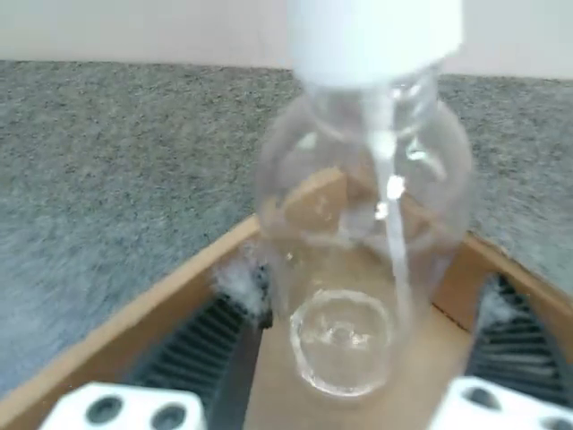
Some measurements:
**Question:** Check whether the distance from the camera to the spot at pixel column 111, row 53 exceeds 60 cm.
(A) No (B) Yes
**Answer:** A

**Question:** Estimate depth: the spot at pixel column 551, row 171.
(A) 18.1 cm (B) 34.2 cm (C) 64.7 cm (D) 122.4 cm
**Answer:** A

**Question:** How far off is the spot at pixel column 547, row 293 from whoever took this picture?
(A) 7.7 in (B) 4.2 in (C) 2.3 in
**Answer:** B

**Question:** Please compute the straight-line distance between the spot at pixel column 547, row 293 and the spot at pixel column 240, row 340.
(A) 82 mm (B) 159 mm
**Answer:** A

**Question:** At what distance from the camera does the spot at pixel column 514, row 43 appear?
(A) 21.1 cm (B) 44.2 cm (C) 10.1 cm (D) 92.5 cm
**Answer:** A

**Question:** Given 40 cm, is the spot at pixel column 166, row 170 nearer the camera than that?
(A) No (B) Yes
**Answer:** B

